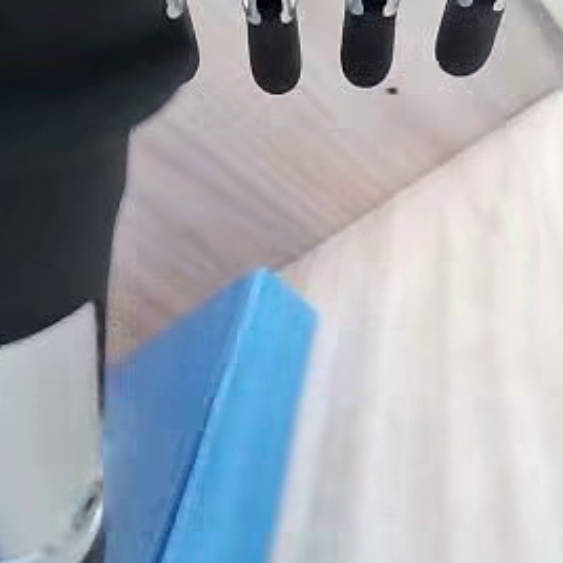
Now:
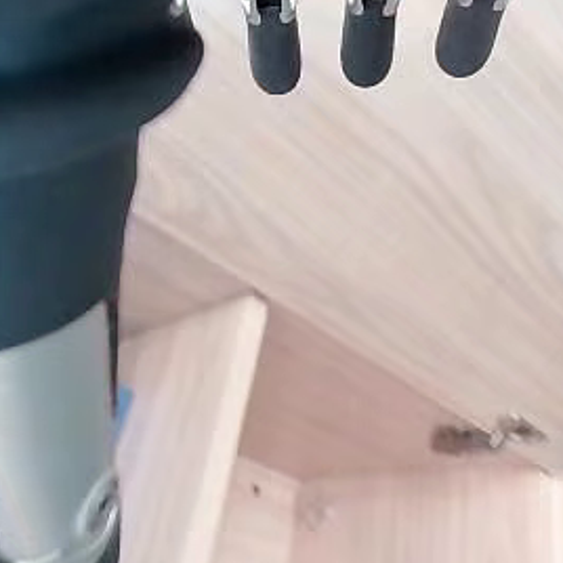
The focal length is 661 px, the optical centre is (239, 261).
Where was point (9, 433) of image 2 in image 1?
on the gripper
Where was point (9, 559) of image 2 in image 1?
on the gripper
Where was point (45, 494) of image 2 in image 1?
on the gripper
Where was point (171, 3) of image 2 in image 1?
on the gripper
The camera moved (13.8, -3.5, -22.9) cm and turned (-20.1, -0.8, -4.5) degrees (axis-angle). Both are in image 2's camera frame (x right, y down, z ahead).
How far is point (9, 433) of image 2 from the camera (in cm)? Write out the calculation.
Match in image 1: it moves with the camera, so can't triangulate
Estimated depth: about 7.0 cm
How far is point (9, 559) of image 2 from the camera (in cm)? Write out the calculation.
Match in image 1: it moves with the camera, so can't triangulate
Estimated depth: about 7.8 cm
